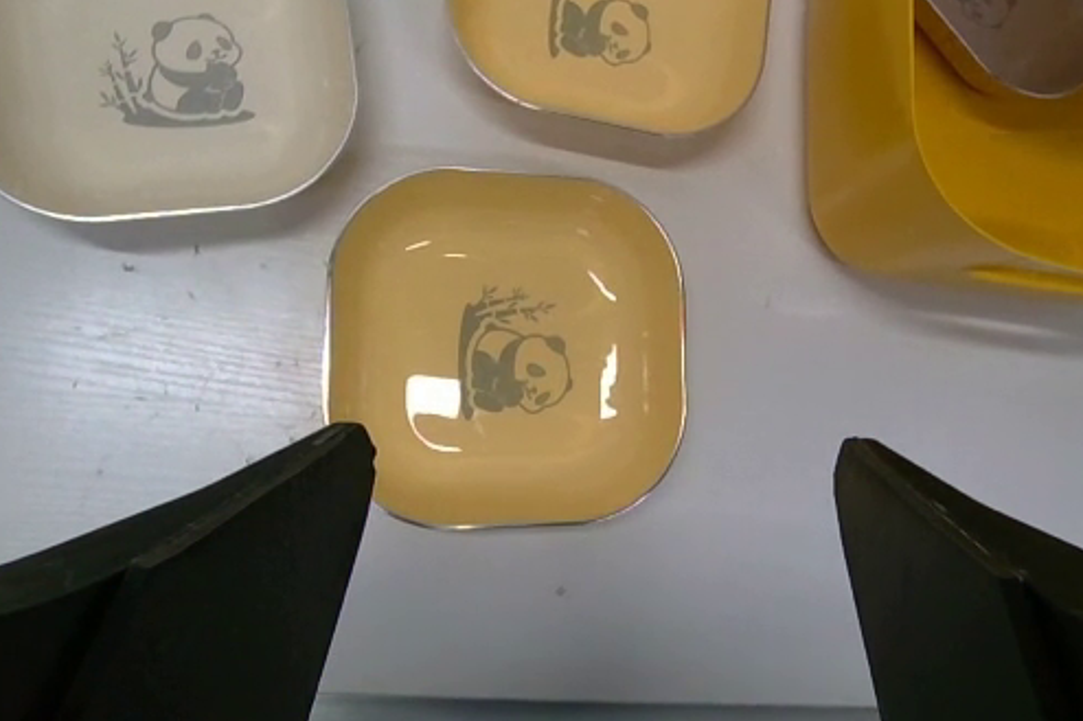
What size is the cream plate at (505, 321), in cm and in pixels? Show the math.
Actual size: about 15.0 cm
Opposite edges: (327, 348), (682, 348)
Apparent size = 682 - 327 = 355 px
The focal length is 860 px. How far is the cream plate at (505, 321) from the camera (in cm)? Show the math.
Depth = focal length * actual size / apparent size = 860 * 15.0 / 355 = 36.3 cm
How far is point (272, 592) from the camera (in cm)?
11.1
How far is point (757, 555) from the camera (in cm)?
39.3
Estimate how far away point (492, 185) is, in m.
0.365
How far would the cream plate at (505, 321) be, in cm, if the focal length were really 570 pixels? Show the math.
Depth = focal length * actual size / apparent size = 570 * 15.0 / 355 = 24.1 cm
